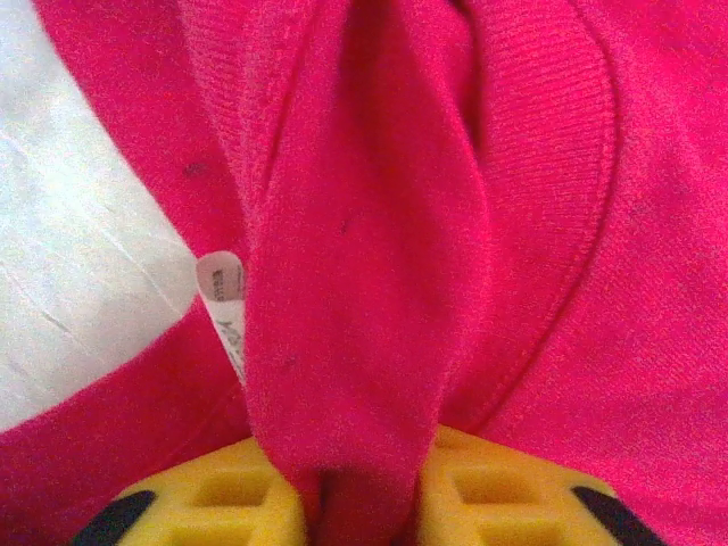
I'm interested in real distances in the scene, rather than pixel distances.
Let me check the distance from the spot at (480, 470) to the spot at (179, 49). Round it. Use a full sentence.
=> In the real scene, the spot at (480, 470) and the spot at (179, 49) are separated by 0.09 meters, point to point.
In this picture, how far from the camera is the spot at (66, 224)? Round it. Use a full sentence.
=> Judging by eye, the spot at (66, 224) is 0.08 meters from the camera.
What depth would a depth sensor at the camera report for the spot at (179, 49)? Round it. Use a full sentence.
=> Along the camera's viewing axis, the spot at (179, 49) is 0.08 meters out.
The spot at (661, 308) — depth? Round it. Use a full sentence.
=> The distance between the lens and the spot at (661, 308) is 0.09 meters.
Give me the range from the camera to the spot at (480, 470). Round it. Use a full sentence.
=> The photo places the spot at (480, 470) at a depth of 0.07 meters.
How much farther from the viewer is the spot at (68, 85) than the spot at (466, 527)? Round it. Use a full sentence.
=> With the spot at (466, 527) set to zero depth, the spot at (68, 85) sits at 0.02 meters.
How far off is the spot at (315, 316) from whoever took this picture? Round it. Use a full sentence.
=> The distance from the camera to the spot at (315, 316) comes out to 0.07 meters.
